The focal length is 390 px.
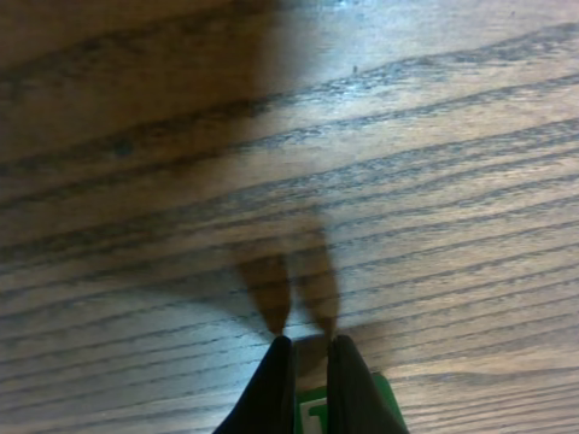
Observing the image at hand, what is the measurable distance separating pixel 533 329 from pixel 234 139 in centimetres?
10.7

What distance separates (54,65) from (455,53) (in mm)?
68

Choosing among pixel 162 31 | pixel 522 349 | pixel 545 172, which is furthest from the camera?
pixel 522 349

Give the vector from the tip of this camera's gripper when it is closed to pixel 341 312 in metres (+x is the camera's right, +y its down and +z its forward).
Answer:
(0.010, -0.009, 0.004)

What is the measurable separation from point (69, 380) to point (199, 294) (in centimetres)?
4.1

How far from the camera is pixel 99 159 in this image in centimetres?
7.1

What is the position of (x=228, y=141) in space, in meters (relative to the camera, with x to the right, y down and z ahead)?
(-0.011, -0.014, 0.073)

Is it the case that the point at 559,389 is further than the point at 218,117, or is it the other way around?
the point at 559,389

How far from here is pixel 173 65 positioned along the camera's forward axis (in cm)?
6.5

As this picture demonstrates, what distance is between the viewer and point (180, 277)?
0.087 metres

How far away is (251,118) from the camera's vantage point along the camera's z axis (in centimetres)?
7.1

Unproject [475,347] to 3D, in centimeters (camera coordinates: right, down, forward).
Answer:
(5.6, 4.0, 11.5)

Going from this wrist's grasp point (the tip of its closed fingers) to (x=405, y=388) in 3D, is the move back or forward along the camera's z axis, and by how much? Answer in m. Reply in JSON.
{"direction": "forward", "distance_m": 0.025}

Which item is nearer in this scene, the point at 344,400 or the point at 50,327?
the point at 344,400

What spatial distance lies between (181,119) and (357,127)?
32 millimetres

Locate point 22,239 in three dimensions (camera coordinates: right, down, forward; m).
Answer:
(-0.051, 0.004, 0.077)

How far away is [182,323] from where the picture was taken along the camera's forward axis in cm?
9.3

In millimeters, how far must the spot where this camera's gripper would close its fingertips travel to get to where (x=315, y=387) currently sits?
24

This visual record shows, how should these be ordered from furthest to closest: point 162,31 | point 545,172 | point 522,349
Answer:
point 522,349, point 545,172, point 162,31

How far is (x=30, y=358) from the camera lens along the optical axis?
0.301 ft

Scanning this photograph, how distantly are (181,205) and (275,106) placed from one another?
0.087ft

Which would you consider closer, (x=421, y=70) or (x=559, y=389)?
(x=421, y=70)

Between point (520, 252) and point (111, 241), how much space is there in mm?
97

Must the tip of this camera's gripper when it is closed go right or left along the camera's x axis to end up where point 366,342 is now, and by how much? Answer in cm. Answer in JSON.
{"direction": "right", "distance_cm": 1.8}

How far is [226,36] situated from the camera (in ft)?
0.210

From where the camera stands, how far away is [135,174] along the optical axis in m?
0.073

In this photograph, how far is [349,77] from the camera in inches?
2.76
